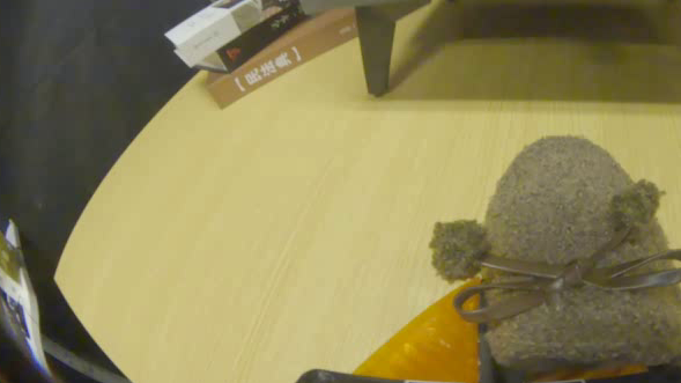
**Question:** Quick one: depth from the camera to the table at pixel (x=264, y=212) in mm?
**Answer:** 313

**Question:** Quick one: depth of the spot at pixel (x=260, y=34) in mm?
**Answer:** 455

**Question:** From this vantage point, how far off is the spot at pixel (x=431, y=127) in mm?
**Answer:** 303

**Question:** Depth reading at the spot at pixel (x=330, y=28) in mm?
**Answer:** 460

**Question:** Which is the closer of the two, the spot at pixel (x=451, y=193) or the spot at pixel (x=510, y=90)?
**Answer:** spot at pixel (x=451, y=193)

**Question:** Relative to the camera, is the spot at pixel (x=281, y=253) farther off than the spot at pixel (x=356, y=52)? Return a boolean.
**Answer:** false

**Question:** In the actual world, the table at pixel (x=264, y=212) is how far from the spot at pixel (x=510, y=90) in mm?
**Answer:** 249

